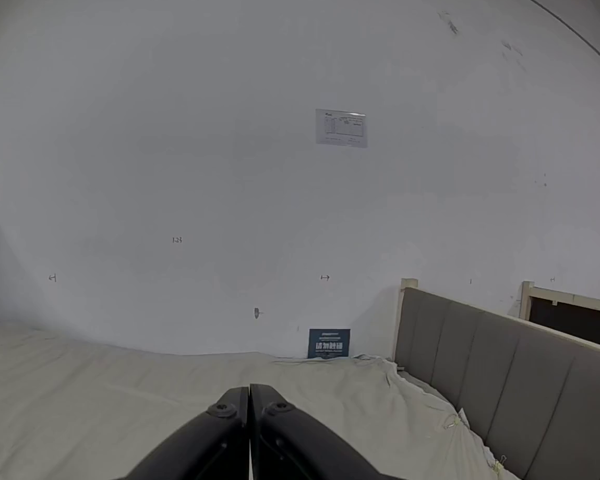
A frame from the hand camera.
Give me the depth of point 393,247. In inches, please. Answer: 49.1 in
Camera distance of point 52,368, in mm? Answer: 676 mm
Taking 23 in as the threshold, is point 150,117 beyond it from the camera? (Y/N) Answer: Y
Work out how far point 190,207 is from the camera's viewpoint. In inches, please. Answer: 44.8 in
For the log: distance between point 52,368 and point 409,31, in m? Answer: 2.195 m
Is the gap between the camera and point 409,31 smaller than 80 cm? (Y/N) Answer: N
